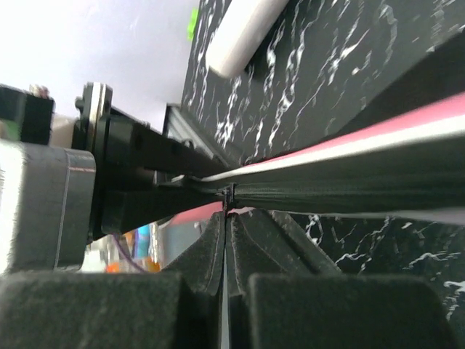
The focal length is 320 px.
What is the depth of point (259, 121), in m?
0.483
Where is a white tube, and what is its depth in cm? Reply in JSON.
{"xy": [251, 14], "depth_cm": 41.4}
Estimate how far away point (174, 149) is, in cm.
18.2
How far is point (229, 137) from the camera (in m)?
0.563
